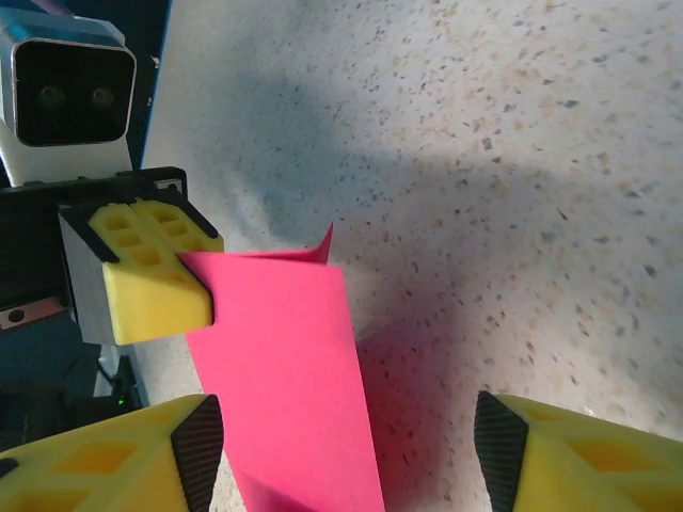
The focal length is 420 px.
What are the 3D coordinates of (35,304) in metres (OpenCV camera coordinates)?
(-0.137, 0.020, 0.185)

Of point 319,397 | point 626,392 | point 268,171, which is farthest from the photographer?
point 268,171

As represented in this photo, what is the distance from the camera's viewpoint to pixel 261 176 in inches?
11.27

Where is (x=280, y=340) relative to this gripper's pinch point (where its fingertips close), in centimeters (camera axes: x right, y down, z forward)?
(-2.2, -0.8, 4.4)

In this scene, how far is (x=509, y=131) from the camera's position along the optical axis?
136 mm

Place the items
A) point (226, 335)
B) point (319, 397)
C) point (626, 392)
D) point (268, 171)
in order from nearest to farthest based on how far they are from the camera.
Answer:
1. point (626, 392)
2. point (319, 397)
3. point (226, 335)
4. point (268, 171)

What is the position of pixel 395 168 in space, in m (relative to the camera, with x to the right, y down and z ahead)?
(0.022, -0.040, 0.179)

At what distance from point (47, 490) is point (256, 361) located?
0.092 metres

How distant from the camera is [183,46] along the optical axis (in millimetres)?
512

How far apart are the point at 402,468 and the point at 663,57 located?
0.503ft

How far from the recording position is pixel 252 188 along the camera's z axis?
298 millimetres

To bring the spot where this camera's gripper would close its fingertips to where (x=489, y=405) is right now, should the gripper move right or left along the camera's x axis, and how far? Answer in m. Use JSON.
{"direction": "right", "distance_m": 0.029}

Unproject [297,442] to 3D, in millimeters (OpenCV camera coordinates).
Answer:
(-16, 65, 150)

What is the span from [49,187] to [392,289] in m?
0.147

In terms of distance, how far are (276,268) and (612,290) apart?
0.302 ft

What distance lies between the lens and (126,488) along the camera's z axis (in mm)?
57

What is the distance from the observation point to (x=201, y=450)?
0.082 metres

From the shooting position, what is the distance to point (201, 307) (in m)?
0.154

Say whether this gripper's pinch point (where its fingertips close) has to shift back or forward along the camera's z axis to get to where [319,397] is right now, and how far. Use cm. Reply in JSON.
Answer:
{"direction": "forward", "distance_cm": 4.0}

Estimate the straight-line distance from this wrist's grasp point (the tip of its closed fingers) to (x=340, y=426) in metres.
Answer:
0.042

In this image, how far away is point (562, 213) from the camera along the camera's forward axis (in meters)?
0.120

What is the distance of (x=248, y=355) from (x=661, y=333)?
0.124 metres

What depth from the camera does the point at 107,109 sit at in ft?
0.565

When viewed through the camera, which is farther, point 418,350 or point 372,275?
point 372,275

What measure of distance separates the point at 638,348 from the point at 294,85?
23.1 centimetres

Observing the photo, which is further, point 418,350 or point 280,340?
point 418,350

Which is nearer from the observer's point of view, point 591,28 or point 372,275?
point 591,28
